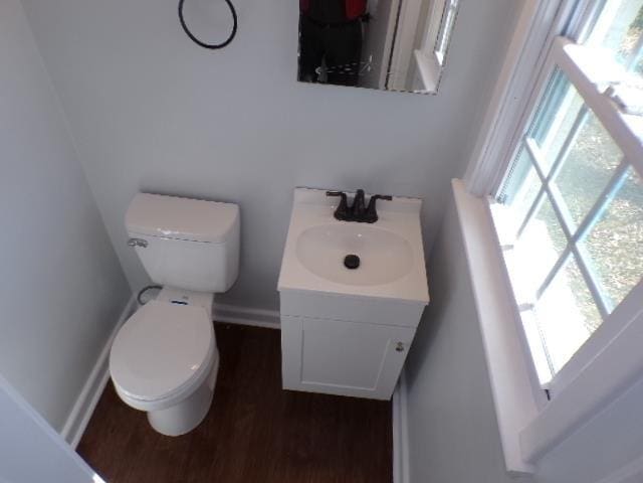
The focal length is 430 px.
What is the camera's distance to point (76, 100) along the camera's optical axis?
140 cm

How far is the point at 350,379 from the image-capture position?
167 centimetres

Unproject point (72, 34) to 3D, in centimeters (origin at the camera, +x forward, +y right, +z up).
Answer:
(125, -72, 60)

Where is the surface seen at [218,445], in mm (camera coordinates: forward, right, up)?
(1720, -411, -811)

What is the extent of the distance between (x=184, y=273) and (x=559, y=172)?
4.33ft

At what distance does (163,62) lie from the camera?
4.24ft

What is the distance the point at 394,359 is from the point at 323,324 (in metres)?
0.32

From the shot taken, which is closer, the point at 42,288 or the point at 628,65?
the point at 628,65

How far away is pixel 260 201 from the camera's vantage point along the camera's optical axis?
5.35 ft

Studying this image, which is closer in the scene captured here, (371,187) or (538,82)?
(538,82)

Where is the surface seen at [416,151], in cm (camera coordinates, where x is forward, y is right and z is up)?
(144, 32, 30)

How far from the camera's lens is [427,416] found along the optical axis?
147 cm

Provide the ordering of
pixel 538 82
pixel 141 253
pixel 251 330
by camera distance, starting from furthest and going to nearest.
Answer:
pixel 251 330
pixel 141 253
pixel 538 82

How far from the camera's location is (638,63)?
2.52 feet

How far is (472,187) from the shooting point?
1.37 meters

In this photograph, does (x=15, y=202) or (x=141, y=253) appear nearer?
(x=15, y=202)

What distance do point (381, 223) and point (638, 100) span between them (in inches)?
35.4

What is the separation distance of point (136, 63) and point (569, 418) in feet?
4.56

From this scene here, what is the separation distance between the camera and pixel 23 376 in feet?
4.58

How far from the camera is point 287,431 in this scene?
1.78 m

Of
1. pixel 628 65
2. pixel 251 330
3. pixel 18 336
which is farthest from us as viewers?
pixel 251 330

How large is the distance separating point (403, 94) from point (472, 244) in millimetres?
497

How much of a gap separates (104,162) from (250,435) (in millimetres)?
1199
